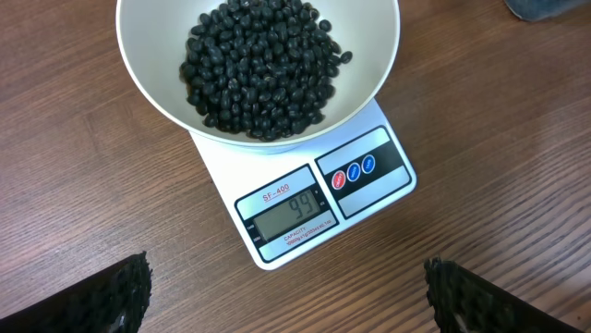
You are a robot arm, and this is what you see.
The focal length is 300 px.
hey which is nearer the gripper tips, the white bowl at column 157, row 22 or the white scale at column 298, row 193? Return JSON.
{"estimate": "white scale"}

